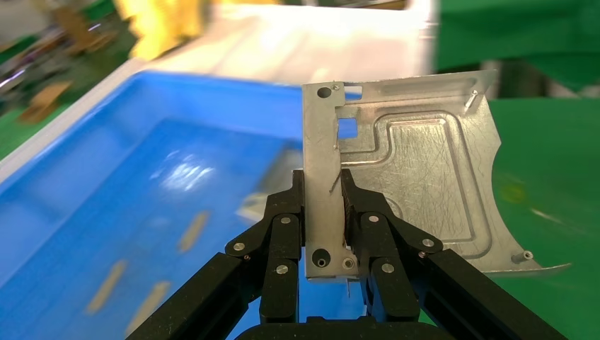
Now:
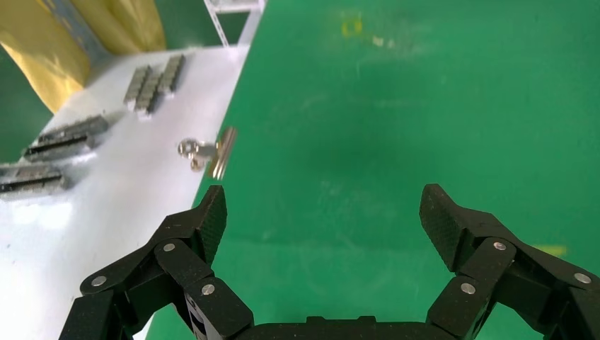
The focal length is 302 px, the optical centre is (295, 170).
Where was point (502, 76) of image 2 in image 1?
out of view
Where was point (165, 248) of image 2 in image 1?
on the gripper
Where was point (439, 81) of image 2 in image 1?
out of view
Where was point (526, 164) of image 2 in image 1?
out of view
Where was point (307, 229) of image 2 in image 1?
out of view
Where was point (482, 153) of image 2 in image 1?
out of view
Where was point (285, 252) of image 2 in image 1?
out of view
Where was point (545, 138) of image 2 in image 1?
out of view
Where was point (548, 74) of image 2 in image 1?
out of view
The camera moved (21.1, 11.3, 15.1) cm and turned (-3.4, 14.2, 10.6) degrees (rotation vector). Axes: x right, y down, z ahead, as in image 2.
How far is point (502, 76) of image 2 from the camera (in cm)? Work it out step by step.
Match in image 1: out of view, so can't triangulate
Depth by eye ≈ 39.7 cm
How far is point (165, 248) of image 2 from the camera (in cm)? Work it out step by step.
Match in image 1: it moves with the camera, so can't triangulate
Depth by eye ≈ 10.6 cm
